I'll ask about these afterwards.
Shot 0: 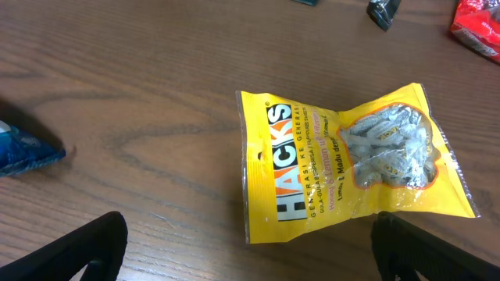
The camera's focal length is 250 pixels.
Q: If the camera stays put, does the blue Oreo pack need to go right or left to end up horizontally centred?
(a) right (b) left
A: (a)
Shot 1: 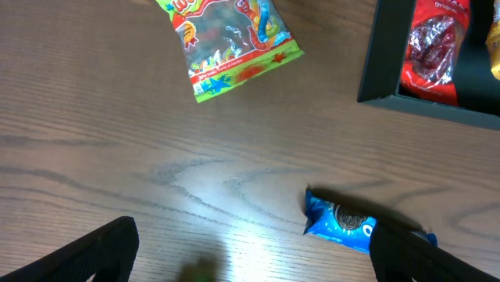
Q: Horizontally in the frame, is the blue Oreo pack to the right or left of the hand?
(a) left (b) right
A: (b)
